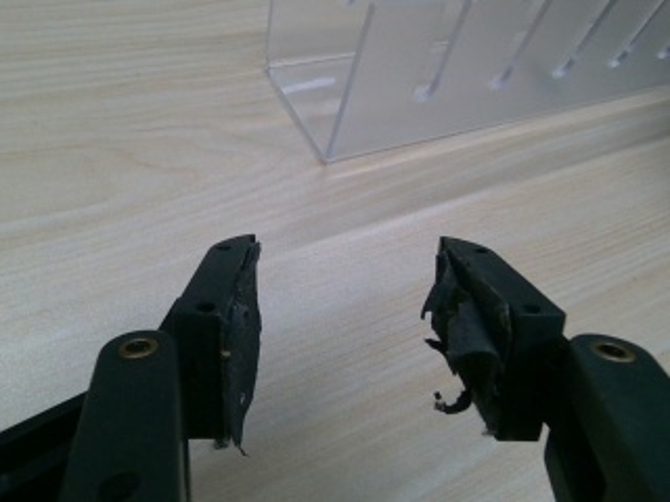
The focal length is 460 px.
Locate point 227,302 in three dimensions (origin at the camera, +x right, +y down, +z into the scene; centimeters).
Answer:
(-1.8, 0.9, 7.6)

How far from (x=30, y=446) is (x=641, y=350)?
90 millimetres

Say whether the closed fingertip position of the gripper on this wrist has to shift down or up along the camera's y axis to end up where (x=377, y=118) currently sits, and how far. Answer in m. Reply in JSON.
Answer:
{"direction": "up", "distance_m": 0.059}

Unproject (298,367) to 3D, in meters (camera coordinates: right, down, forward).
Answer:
(-0.012, 0.036, 0.140)

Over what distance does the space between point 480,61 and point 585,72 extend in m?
0.078

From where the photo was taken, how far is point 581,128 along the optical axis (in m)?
0.245

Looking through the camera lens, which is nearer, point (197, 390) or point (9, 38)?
point (197, 390)

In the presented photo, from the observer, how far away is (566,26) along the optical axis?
18.3cm

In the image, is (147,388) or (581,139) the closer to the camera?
(147,388)

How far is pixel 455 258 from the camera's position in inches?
3.87

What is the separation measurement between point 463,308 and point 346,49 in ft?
0.571

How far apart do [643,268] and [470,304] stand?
0.492 feet

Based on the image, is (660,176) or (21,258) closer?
(21,258)

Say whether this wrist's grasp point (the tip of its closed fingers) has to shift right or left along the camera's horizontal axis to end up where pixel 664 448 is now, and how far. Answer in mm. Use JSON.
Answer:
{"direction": "right", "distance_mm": 34}

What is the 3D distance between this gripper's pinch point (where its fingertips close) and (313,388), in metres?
0.043

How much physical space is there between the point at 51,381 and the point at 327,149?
4.94 inches

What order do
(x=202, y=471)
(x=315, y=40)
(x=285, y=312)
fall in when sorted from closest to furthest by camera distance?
(x=202, y=471) → (x=285, y=312) → (x=315, y=40)

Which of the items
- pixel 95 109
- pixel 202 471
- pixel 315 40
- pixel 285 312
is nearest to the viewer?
pixel 202 471

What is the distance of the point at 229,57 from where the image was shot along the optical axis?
21.5 centimetres

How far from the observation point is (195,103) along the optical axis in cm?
19.3

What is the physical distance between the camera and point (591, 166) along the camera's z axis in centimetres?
23.0

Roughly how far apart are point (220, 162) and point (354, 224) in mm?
59

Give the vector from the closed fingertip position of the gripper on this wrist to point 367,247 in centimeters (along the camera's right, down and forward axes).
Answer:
(0.9, -0.9, 5.8)

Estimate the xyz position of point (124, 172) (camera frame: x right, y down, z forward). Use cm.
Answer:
(-7.9, -2.9, 16.5)

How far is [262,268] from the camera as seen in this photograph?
0.513ft

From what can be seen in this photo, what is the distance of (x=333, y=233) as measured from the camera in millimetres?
172

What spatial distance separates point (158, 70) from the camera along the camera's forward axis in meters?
0.200
